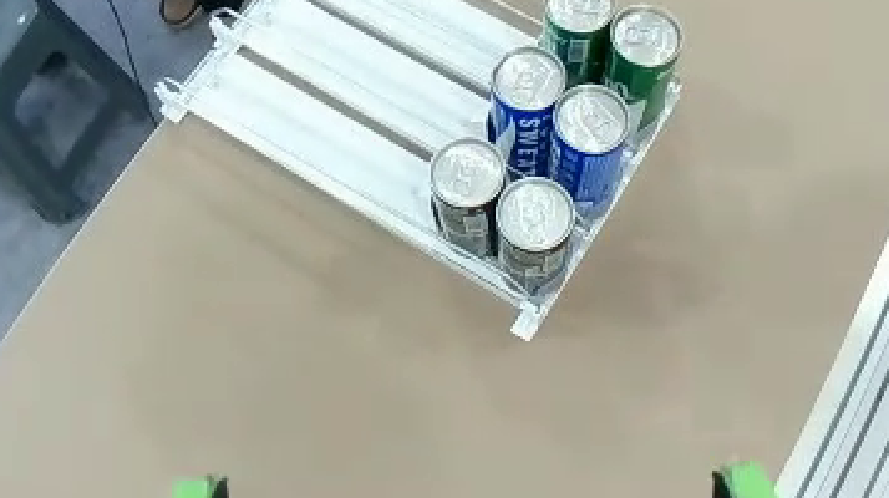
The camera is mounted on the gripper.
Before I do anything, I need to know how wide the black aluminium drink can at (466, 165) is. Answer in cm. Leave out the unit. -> 4.3
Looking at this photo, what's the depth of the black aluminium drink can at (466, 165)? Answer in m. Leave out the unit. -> 0.602
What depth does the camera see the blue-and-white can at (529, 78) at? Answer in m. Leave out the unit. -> 0.606
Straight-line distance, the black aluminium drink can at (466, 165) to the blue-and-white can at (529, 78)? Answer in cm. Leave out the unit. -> 7.3
